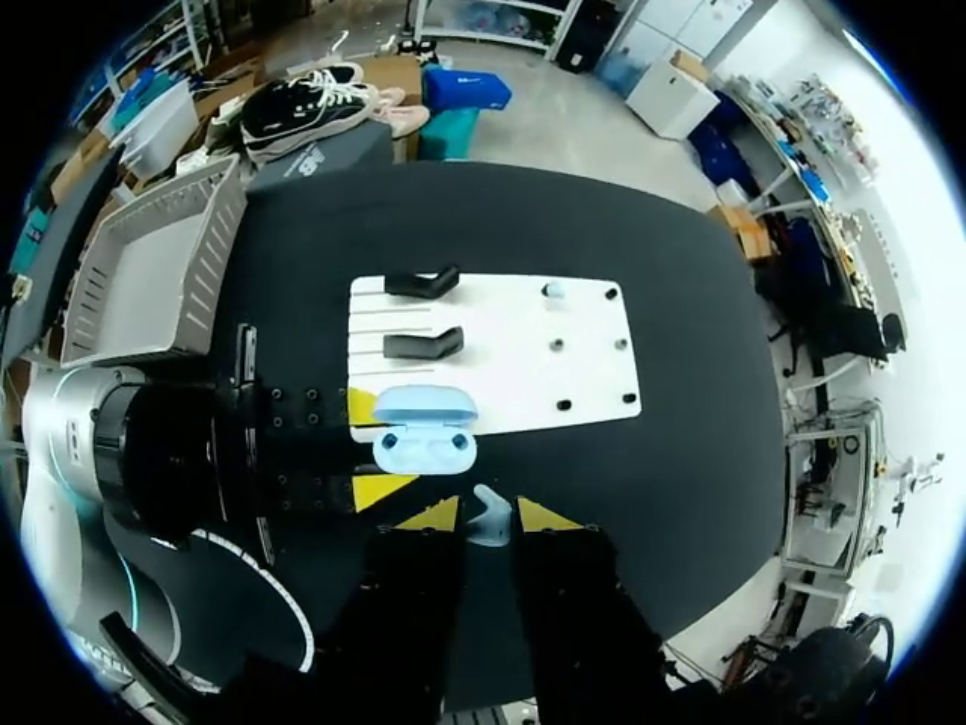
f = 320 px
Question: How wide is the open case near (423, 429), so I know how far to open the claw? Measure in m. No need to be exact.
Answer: 0.04 metres

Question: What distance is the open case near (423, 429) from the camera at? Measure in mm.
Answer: 147 millimetres

